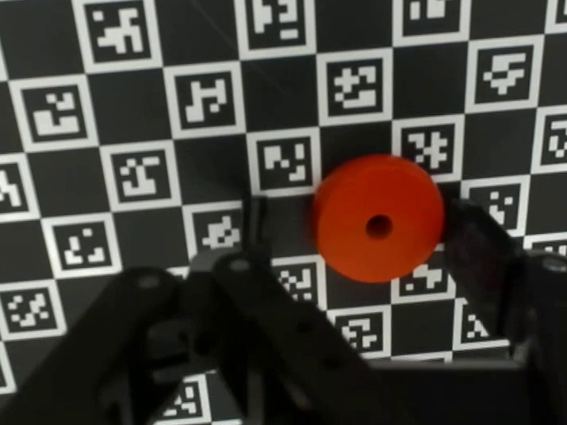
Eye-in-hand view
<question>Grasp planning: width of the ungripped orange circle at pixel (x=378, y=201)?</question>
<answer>Somewhere near 3.6 cm.</answer>
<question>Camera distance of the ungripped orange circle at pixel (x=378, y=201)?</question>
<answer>Around 15.6 cm.</answer>
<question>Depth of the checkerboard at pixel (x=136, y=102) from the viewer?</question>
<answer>Depth: 15.4 cm.</answer>
